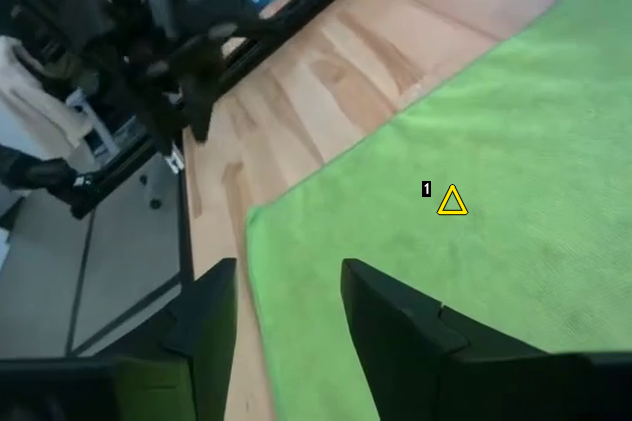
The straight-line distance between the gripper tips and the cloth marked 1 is 0.218m.
